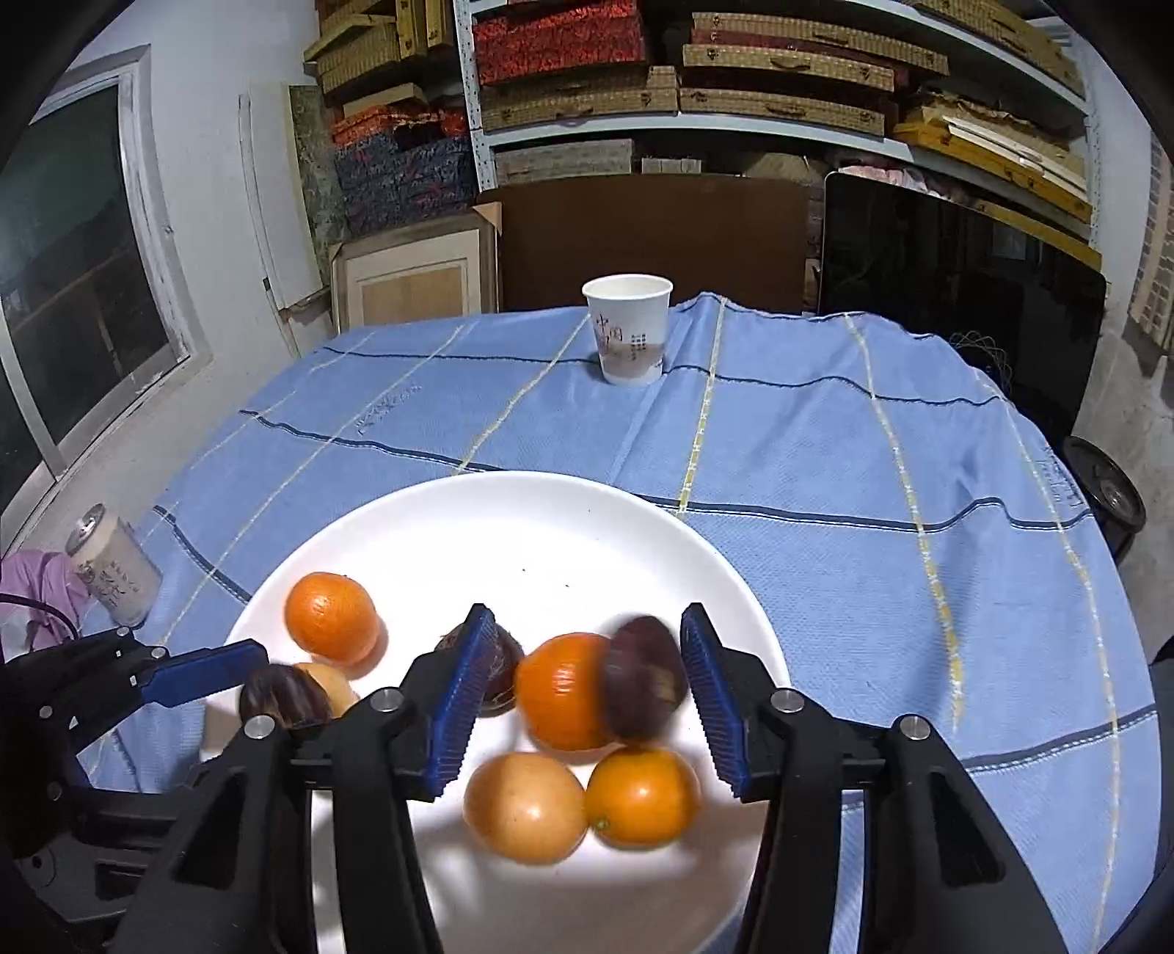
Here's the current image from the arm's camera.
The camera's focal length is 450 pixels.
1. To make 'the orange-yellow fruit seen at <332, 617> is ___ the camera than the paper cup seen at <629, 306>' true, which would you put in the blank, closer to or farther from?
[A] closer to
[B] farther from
[A] closer to
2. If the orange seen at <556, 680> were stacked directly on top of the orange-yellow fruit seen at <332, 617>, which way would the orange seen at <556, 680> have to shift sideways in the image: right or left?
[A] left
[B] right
[A] left
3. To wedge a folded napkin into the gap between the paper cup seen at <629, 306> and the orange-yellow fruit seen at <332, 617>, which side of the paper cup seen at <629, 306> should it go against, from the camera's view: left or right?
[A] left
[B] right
[A] left
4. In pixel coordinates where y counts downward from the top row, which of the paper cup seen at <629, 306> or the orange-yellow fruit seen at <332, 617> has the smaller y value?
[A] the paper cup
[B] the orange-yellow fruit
[A] the paper cup
